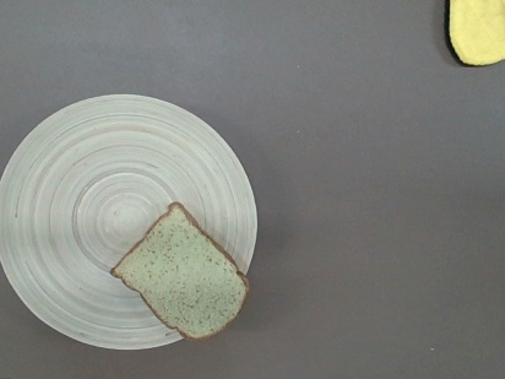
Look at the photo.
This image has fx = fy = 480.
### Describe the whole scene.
A pale round plate with circular ridges sits on a plain grey surface, with a slice of bread resting near its lower right edge. Part of a yellow item with a dark edge shows in the top right corner.

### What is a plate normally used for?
A plate is normally used for holding or serving food.

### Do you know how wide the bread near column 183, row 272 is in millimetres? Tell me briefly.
About 139 mm across.

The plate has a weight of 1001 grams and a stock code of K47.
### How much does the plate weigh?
1001 grams

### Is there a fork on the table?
No, there is no fork in view.

